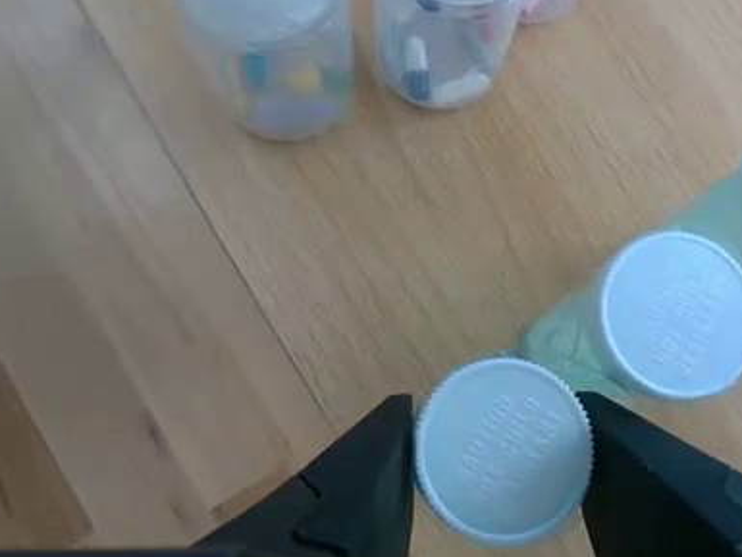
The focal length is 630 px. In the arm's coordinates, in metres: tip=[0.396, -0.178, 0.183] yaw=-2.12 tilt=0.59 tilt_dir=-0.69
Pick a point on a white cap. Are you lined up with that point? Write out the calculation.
White cap: pixel (502, 434)
Where the gripper would land: (504, 416)
Gap right in the image ≈ -0.004 m
Gap up in the image ≈ -0.003 m
Image right, in the arm's axes = (cos(yaw), sin(yaw)) = (cos(-2.12), sin(-2.12)) = (-0.522, -0.853)
Image up, in the arm's axes = (-sin(yaw), cos(yaw)) = (0.853, -0.522)
Move = gap right × image right + gap up × image up = -0.004 × (-0.522, -0.853) + (-0.003) × (0.853, -0.522) = (0.000, 0.005) m
Target = tip + move = (0.396, -0.178) + (0.000, 0.005) = (0.396, -0.173) m
Length of the move = √(0.000² + 0.005²) = 0.005 m
Lined up (within 0.02 m)? 0.005 < 0.02, so yes
